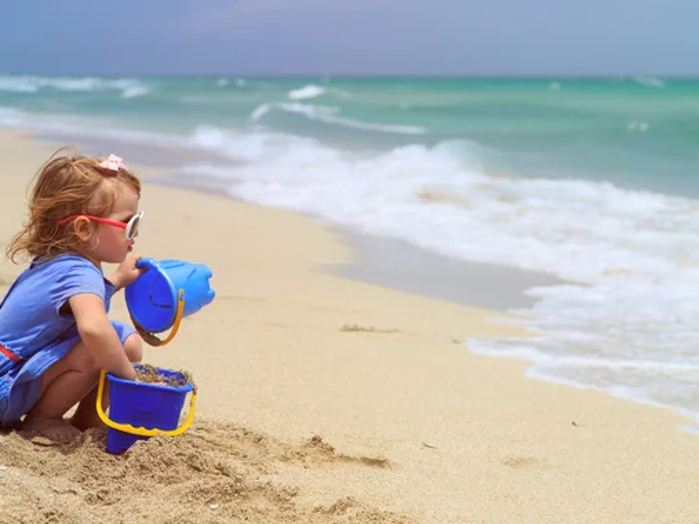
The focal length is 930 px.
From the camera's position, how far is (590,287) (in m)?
5.84

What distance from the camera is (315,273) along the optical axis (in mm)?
6034

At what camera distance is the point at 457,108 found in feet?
99.8

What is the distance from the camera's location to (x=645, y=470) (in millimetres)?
3016

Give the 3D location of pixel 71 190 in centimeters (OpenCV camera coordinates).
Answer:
(-75, -19, 250)

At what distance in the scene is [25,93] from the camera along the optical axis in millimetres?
41258

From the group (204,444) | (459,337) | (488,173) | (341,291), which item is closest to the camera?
(204,444)

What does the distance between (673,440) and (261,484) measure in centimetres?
164

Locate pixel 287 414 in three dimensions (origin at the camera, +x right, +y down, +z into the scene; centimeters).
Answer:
(-22, 54, 326)

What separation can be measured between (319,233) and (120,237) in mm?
5022

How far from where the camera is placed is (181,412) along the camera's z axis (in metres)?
2.79

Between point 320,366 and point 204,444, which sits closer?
point 204,444

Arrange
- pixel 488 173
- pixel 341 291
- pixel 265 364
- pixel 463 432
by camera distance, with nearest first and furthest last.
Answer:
pixel 463 432, pixel 265 364, pixel 341 291, pixel 488 173

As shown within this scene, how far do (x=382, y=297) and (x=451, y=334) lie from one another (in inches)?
33.2

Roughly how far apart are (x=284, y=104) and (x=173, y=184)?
20.6 m

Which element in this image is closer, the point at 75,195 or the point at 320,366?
the point at 75,195

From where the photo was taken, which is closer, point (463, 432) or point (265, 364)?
point (463, 432)

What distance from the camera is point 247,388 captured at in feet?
11.6

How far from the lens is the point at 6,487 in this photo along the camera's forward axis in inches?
87.1

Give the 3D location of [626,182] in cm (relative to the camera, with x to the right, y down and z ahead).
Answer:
(342, -98, 1147)

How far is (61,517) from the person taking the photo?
2.12 m

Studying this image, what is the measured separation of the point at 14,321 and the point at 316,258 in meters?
4.07

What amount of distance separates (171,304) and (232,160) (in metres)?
11.0
